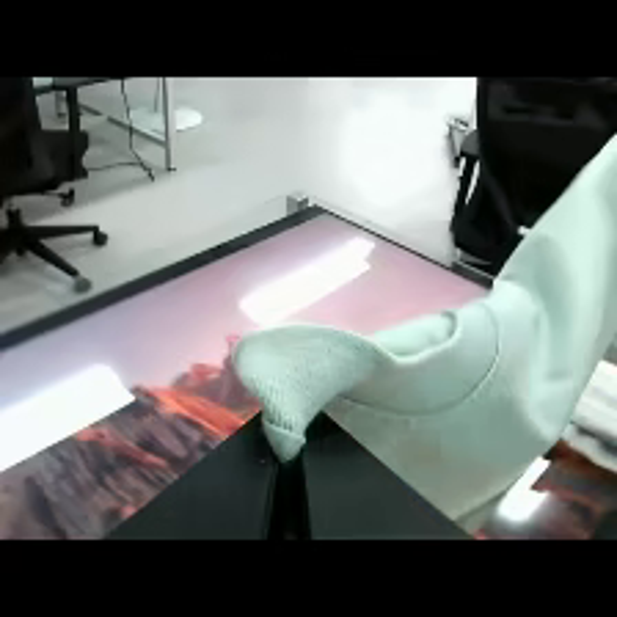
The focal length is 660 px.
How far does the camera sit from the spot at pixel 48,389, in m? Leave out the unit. 1.0
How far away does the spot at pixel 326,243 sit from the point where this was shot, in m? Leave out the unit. 1.4
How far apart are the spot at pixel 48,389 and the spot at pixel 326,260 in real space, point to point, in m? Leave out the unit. 0.6
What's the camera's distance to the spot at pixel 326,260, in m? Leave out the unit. 1.3
